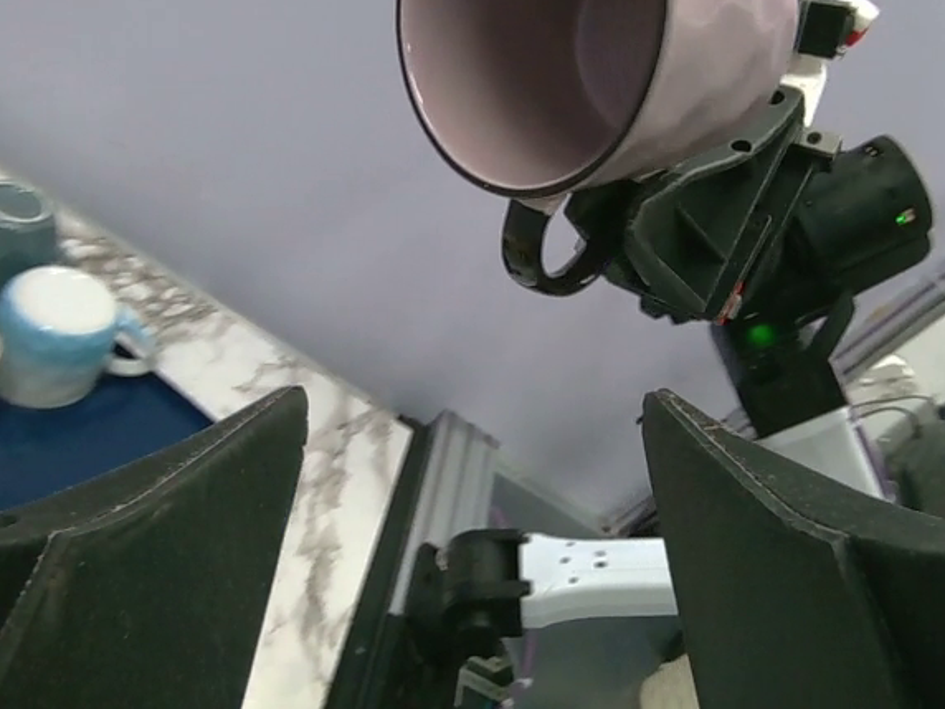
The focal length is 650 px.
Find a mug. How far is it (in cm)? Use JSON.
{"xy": [60, 321], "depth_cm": 49.4}
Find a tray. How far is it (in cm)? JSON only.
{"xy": [38, 453], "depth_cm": 50.6}
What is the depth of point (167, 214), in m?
0.732
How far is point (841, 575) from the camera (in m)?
0.063
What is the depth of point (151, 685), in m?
0.085
